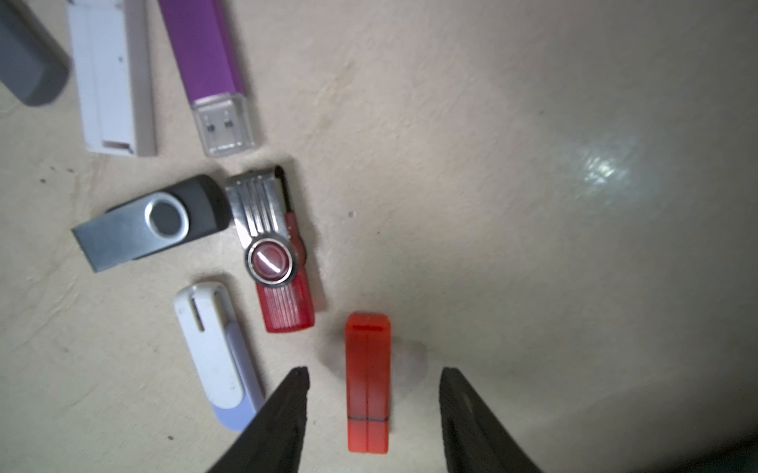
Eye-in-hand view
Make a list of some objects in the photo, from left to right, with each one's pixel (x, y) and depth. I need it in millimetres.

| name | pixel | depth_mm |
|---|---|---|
| white USB flash drive | [109, 38] | 82 |
| black gray swivel USB drive | [194, 208] | 91 |
| purple USB flash drive | [199, 34] | 81 |
| white blue USB drive | [219, 353] | 103 |
| red USB flash drive | [265, 223] | 91 |
| red USB flash drive | [368, 336] | 98 |

